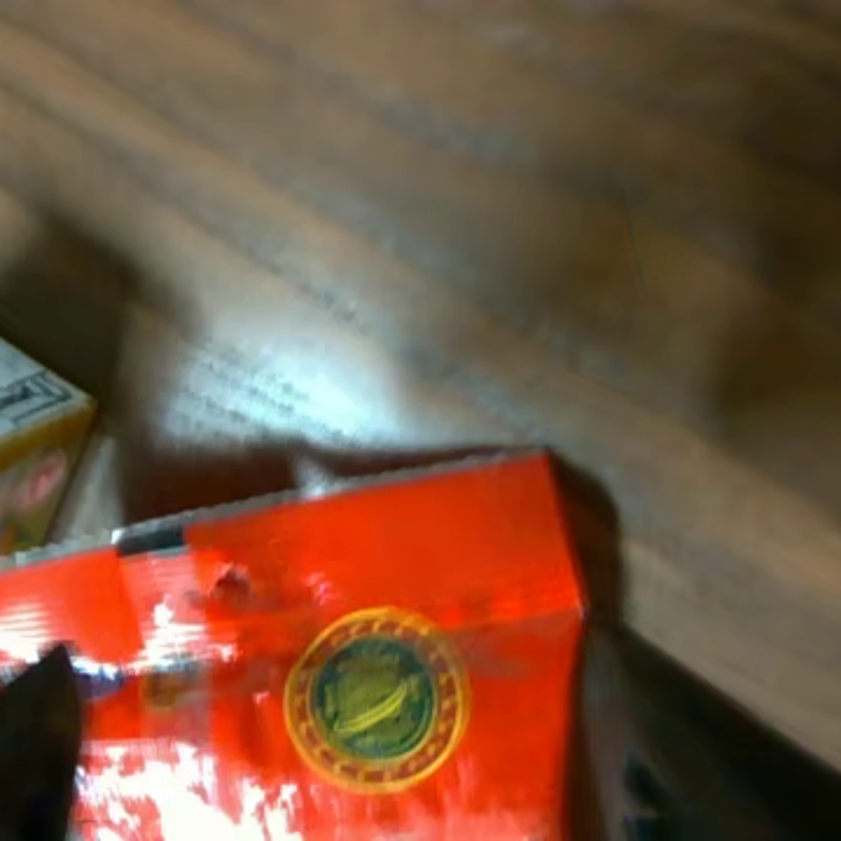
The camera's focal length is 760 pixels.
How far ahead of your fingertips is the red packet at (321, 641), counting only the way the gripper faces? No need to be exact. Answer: Around 2 cm to go.
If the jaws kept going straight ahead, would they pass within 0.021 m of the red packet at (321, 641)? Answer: Yep
